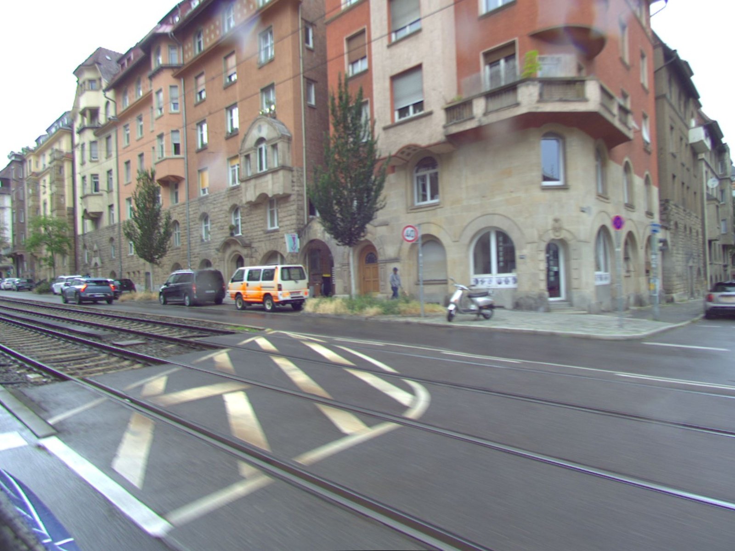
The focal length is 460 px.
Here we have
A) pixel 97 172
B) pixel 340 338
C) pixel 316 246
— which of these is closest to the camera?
pixel 340 338

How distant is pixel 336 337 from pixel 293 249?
50.4 feet

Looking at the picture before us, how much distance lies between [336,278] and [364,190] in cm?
730

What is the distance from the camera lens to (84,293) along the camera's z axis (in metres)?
26.8

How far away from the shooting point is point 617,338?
1014 centimetres

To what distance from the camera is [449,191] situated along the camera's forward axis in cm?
1862

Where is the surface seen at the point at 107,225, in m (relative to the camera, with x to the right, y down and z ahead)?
(-25.55, -4.80, 46.53)

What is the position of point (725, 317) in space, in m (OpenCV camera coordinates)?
(13.25, 1.49, 16.33)

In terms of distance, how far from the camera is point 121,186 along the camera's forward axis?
4377 centimetres

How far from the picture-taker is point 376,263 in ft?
73.5

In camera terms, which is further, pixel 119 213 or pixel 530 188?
pixel 119 213

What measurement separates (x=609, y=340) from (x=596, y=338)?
0.36 meters

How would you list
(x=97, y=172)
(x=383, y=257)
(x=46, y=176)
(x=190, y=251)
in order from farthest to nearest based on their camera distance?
(x=46, y=176)
(x=97, y=172)
(x=190, y=251)
(x=383, y=257)

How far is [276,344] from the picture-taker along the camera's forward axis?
967 cm

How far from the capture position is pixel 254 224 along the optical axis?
2861 centimetres

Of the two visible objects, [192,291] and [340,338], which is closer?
[340,338]

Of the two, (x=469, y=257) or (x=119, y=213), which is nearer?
(x=469, y=257)

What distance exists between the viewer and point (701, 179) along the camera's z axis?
41030mm

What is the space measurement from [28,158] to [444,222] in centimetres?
6957

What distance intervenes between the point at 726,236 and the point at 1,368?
63.1 m

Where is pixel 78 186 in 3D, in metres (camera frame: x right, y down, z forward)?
(-32.23, -9.73, 52.89)

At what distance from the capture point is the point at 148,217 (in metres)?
30.5

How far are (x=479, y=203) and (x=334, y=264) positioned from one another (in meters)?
8.82
